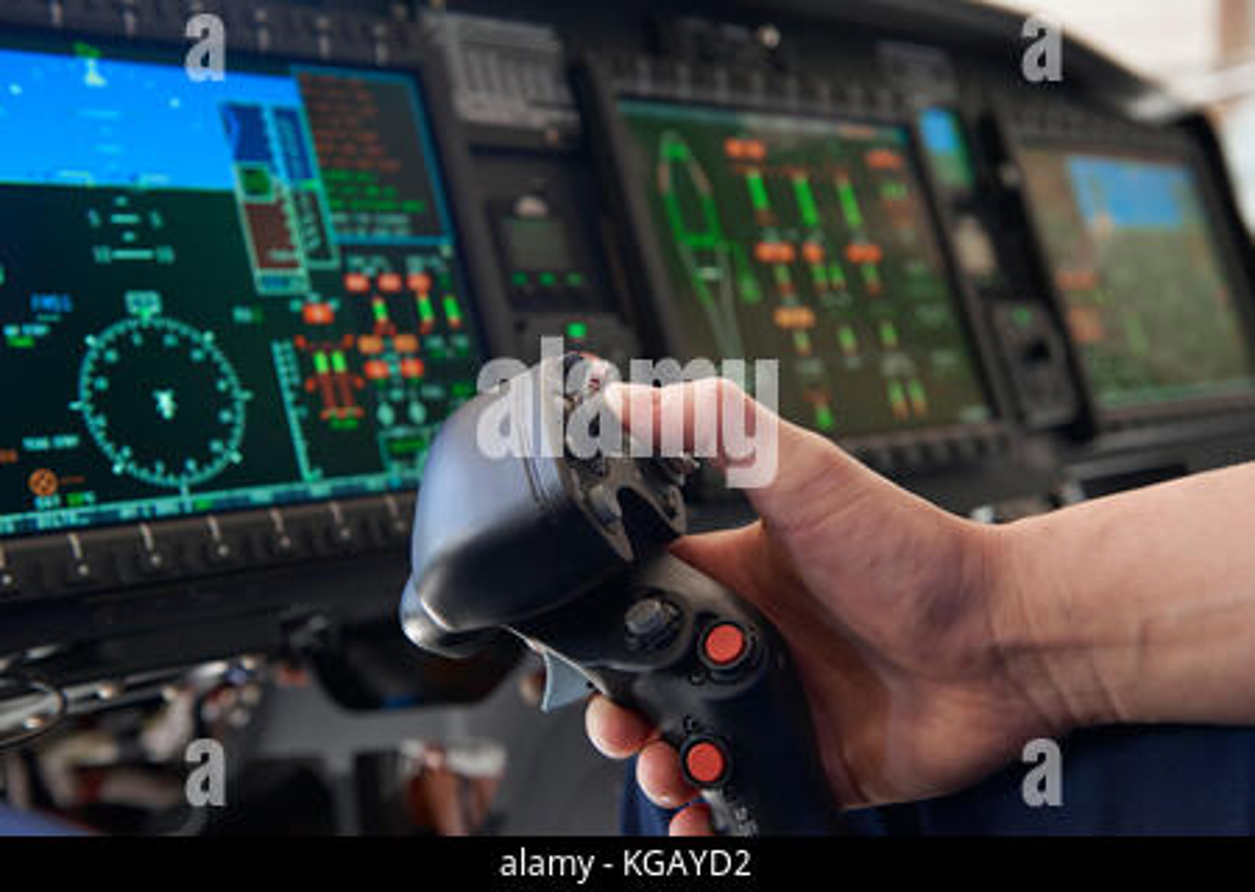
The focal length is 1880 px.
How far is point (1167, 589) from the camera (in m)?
0.586
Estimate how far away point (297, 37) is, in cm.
80.8
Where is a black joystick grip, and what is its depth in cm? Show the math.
Pixel: (609, 597)
Edges: (447, 425), (832, 826)
Size in pixels = sqrt((832 - 447)^2 + (826 - 425)^2) = 556 px
Physical size: about 16.7 cm
Depth = focal length * physical size / size in pixels = 1880 * 16.7 / 556 = 56.5 cm
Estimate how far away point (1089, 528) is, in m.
0.609
